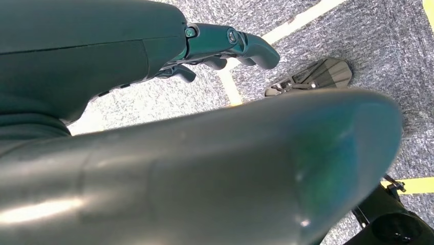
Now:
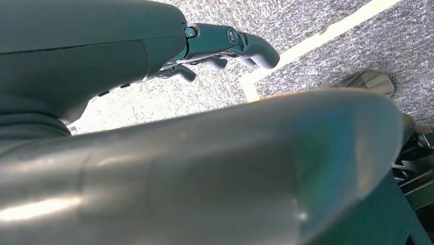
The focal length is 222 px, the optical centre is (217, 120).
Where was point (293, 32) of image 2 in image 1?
[264, 21]
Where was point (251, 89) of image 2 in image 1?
[226, 75]
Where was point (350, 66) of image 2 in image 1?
[315, 53]
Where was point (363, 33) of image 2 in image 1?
[326, 23]
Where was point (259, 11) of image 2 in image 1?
[233, 0]
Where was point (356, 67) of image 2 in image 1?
[320, 54]
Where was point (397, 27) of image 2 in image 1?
[354, 18]
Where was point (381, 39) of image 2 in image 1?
[341, 29]
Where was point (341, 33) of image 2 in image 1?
[307, 23]
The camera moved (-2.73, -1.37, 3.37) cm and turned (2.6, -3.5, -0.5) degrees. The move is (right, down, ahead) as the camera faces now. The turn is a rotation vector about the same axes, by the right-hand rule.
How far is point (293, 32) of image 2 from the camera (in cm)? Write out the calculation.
In image 1: (264, 21)
Lens distortion: small
Corrected for the turn = (264, 21) rotated by (-2.6, 3.5, 0.5) degrees = (278, 32)
Shift in x = 278 - 293 = -15 px
Pixels from centre = 278 - 217 = 61 px
Depth = (focal length × move right - pixels from centre × move ahead) / shift = (222 × (-2.73) - 61 × 3.37) / (-15) = (-606.06 - 205.57) / (-15) = -811.63 / (-15) = 54.1 cm
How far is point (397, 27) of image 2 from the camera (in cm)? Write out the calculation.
In image 1: (354, 18)
Lens distortion: small
Corrected for the turn = (354, 18) rotated by (-2.6, 3.5, 0.5) degrees = (371, 27)
Shift in x = 371 - 397 = -26 px
Pixels from centre = 371 - 217 = 154 px
Depth = (focal length × move right - pixels from centre × move ahead) / shift = (222 × (-2.73) - 154 × 3.37) / (-26) = (-606.06 - 518.98) / (-26) = -1125.04 / (-26) = 43.3 cm
